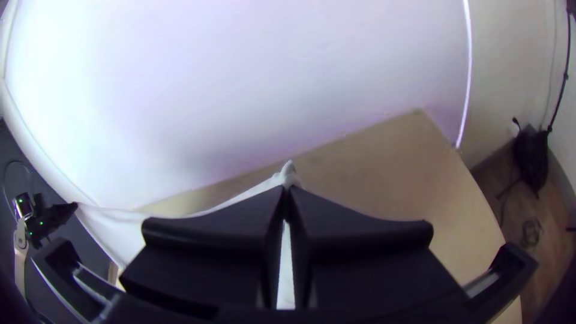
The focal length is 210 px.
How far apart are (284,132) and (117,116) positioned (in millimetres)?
500

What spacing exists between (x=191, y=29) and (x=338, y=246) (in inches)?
17.05

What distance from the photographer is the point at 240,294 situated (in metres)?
0.03

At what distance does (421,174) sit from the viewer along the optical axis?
0.34 metres

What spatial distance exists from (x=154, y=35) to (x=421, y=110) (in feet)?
2.13

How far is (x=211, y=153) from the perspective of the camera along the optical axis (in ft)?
1.89

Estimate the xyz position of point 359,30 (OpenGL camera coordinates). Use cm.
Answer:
(15.5, 22.9, -38.1)

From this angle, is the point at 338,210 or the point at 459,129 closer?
the point at 338,210

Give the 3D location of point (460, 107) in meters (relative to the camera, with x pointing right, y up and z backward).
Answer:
(0.622, 0.105, -0.539)

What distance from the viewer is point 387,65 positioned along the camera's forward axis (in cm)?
44.0

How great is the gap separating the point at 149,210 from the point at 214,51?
0.72m

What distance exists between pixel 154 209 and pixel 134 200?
183 millimetres

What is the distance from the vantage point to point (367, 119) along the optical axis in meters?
0.54

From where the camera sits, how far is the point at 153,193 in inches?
27.34

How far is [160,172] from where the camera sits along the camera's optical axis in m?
0.62

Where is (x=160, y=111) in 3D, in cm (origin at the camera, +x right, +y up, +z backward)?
(-33.0, 6.5, -46.4)

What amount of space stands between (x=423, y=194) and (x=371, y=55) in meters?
0.32

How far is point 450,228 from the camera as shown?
0.792ft

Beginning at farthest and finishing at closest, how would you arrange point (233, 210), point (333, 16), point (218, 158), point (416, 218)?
point (218, 158) → point (333, 16) → point (416, 218) → point (233, 210)

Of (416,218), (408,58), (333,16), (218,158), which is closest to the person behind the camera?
(416,218)

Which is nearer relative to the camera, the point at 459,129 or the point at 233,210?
the point at 233,210

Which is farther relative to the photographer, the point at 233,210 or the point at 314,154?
the point at 314,154

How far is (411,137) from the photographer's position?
0.41 m
